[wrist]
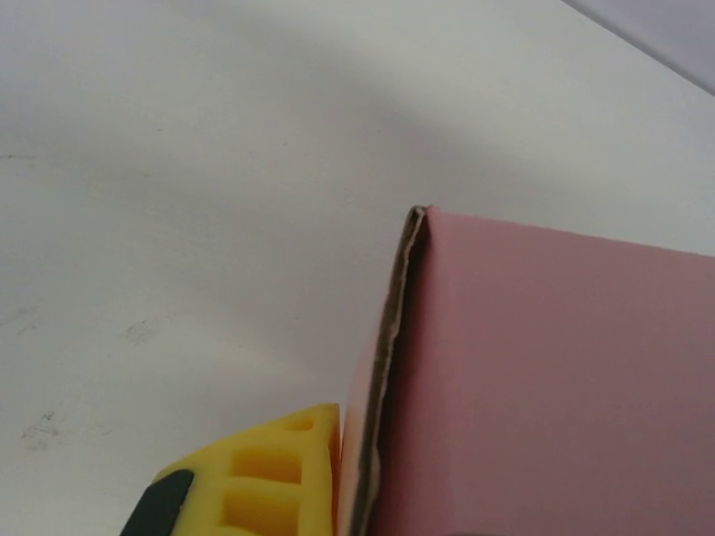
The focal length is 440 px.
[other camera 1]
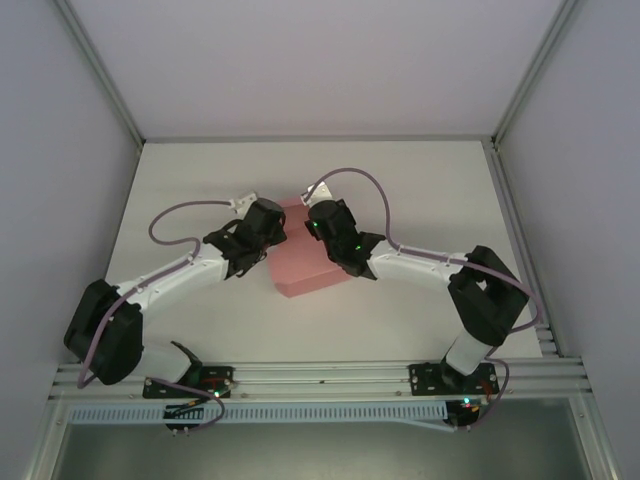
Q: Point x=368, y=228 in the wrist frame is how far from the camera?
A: 0.253m
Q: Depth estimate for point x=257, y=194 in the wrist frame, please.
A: 0.235m
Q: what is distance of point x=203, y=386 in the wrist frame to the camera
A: 0.201m
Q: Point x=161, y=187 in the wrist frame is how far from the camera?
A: 0.218m
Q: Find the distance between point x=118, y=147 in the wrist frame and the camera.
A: 0.215m
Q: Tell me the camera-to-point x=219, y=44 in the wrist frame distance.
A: 0.250m
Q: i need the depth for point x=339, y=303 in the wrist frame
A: 0.235m
